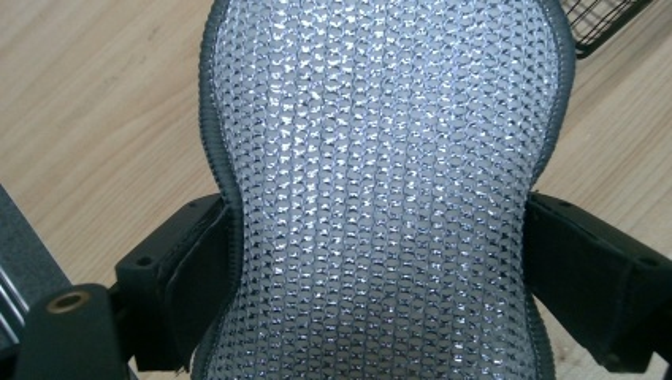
- Estimate, in the real 3D scene, the distance from the spot at pixel (x=244, y=182) to the spot at pixel (x=522, y=127). Give it in metres. Number only.
= 0.066
- Under 0.1 m from the camera, the spot at pixel (x=517, y=148)? Answer yes or no.
= Yes.
- Say the depth of the spot at pixel (x=317, y=171). Give it in metres. Number only.
= 0.078
- Quick one: depth of the spot at pixel (x=262, y=32) (metres)? Number only.
= 0.078
- Is the spot at pixel (x=358, y=290) in excess of 0.12 m from the lens? Answer yes or no.
= No.
